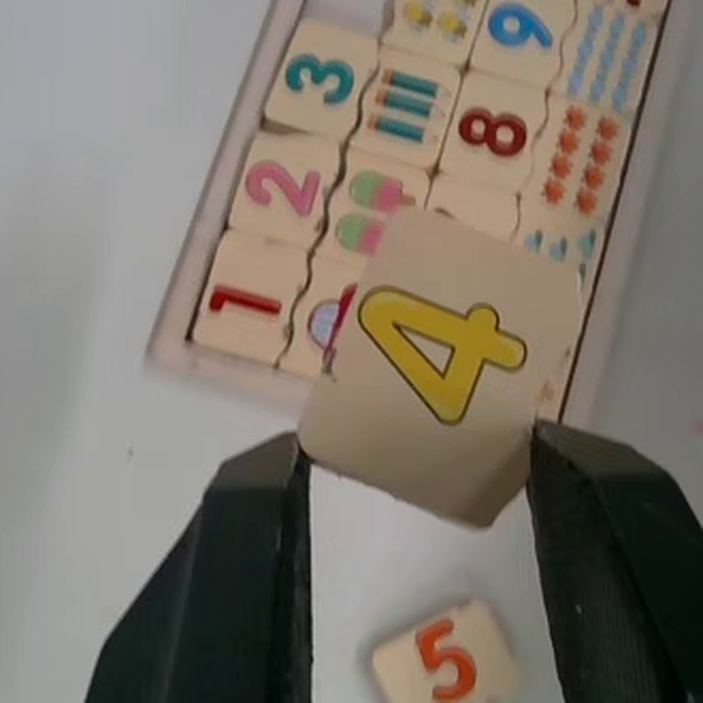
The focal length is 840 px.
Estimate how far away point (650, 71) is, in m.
0.263
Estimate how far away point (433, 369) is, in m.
0.097
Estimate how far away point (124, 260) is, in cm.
25.3
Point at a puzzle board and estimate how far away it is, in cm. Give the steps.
Location: (469, 56)
Edge pixels: (243, 87), (645, 191)
Size in pixels = sqrt((645 - 243)**2 + (191 - 87)**2) = 415 px
Actual size ~ 12.8 cm
Depth = focal length * actual size / size in pixels = 840 * 12.8 / 415 = 25.9 cm
